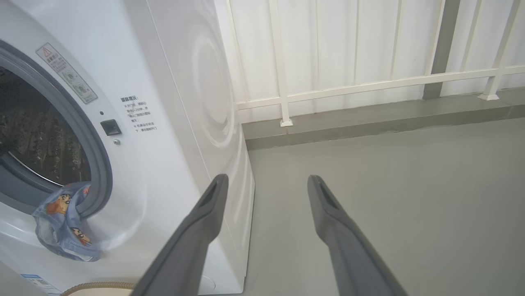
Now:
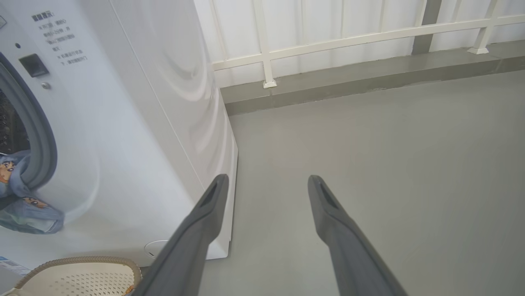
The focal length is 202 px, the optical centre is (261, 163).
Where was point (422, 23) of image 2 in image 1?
[431, 72]
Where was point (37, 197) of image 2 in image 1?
[84, 228]
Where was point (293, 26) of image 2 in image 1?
[310, 74]
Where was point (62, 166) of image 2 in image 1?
[113, 201]
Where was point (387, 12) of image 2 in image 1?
[397, 63]
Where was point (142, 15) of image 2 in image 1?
[194, 88]
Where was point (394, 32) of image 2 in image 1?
[404, 80]
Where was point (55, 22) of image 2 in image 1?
[137, 103]
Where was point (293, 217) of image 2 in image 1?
[306, 256]
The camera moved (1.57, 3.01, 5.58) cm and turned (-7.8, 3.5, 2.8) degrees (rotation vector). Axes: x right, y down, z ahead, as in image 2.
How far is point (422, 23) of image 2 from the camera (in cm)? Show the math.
In image 1: (431, 72)
Lens distortion: too large to triangulate
Depth by eye ~ 100.0 cm
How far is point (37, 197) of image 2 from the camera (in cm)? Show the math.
In image 1: (84, 228)
Lens distortion: too large to triangulate
Depth by eye ~ 34.0 cm
